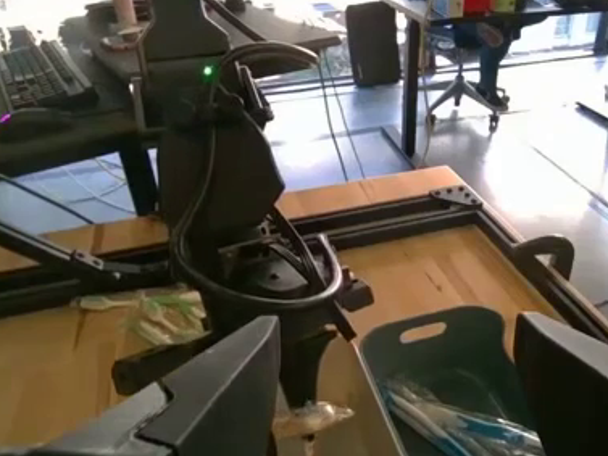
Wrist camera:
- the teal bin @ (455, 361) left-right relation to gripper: right
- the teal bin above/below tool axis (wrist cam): down: 237 millimeters
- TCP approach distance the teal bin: 347 millimeters
